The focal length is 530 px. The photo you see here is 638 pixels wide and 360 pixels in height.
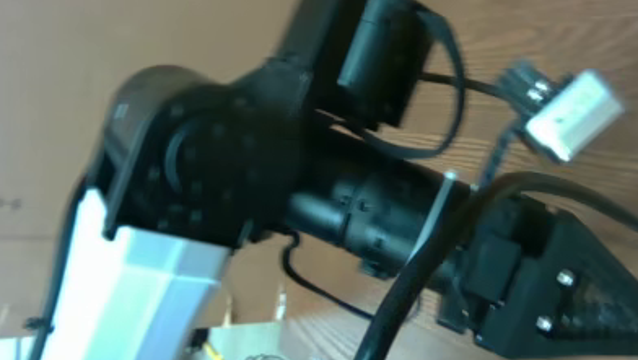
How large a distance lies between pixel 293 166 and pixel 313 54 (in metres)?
0.050

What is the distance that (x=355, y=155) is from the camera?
249mm

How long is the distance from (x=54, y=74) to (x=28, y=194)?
0.541 ft

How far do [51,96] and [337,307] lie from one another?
0.502 m

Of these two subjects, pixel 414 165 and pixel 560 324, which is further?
pixel 414 165

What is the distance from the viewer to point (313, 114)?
0.235 meters

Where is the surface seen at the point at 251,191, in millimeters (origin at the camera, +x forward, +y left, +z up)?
(217, 27, -5)

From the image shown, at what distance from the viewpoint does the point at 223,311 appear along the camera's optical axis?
91.8 centimetres

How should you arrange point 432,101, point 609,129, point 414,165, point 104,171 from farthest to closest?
point 432,101 > point 609,129 > point 414,165 > point 104,171

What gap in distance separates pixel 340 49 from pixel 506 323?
138 millimetres

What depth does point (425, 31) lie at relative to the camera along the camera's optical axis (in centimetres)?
24.4

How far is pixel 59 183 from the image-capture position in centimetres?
75.3

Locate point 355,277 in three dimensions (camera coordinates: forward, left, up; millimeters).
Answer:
(793, -57, -148)

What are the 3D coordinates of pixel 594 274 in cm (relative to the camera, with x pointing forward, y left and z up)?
(21.2, -11.6, -4.0)

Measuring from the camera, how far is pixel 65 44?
2.434ft

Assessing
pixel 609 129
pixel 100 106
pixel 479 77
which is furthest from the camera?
pixel 100 106

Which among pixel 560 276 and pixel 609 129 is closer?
pixel 560 276

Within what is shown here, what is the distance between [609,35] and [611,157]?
0.377ft

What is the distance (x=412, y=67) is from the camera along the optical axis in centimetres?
24.7

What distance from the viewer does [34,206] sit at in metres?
0.739

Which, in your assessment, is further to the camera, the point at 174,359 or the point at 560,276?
the point at 174,359

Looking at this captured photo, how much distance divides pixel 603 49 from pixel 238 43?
22.40 inches

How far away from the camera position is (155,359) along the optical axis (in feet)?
0.753
